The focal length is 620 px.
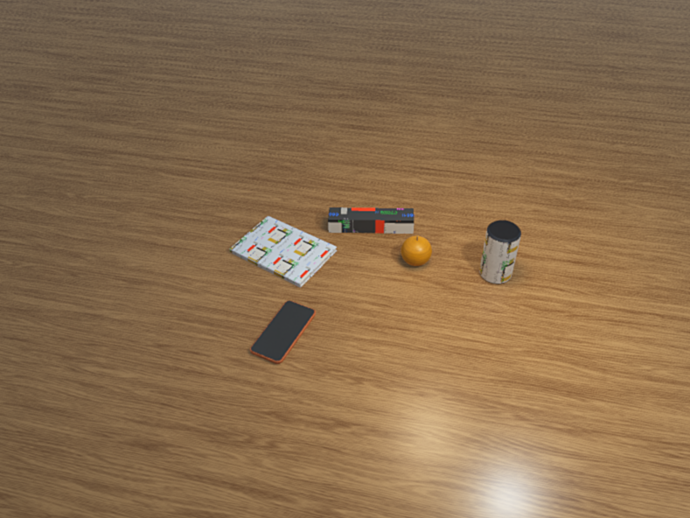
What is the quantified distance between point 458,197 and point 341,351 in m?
0.53

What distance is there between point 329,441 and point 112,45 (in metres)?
1.68

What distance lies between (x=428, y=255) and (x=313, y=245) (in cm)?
25.0

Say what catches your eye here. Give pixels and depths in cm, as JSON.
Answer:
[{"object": "box", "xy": [371, 220], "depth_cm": 136.9}, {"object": "can", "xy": [499, 251], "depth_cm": 120.9}, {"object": "phone", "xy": [282, 332], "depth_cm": 118.6}, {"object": "book", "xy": [283, 250], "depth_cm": 134.4}]

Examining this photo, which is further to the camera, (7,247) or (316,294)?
(7,247)

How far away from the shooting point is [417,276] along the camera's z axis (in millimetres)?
1296

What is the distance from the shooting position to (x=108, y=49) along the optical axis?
2.09 metres

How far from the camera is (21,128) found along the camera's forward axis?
1.75 meters

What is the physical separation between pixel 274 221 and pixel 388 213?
26.0cm

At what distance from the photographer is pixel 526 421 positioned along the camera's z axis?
1.05 meters

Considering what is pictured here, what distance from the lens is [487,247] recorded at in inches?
48.24

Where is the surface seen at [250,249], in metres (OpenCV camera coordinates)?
(-0.204, -0.020, 1.348)

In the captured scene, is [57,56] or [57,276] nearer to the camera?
[57,276]

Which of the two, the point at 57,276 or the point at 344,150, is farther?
the point at 344,150

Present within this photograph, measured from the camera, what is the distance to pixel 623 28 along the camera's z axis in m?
2.12

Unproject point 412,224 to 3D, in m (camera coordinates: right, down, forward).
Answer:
(0.148, -0.076, 1.371)

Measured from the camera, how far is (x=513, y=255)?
4.012ft

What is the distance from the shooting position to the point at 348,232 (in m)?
1.40
